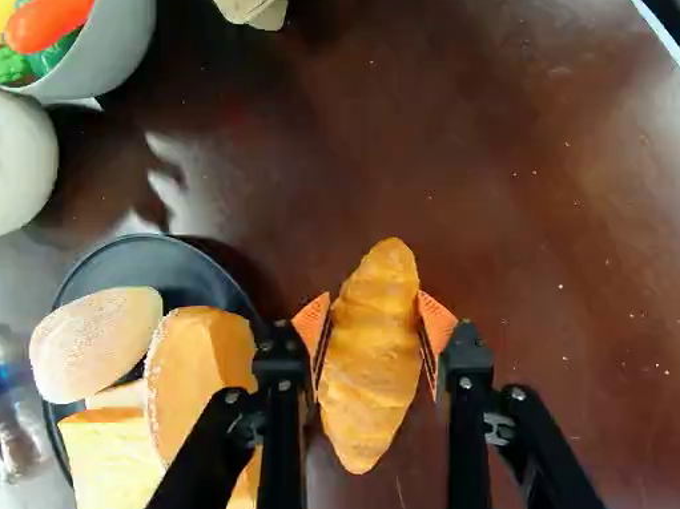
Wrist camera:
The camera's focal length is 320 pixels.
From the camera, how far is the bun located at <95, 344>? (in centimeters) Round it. Approximately 24 cm.
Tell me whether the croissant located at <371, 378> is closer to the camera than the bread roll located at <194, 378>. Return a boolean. true
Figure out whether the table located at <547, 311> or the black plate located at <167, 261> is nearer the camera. The table, I think.
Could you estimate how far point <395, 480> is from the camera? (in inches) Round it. It's 8 in away.
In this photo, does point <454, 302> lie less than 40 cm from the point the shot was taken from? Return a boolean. true
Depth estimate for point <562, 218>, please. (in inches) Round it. Point <562, 218> sits about 7 in away.
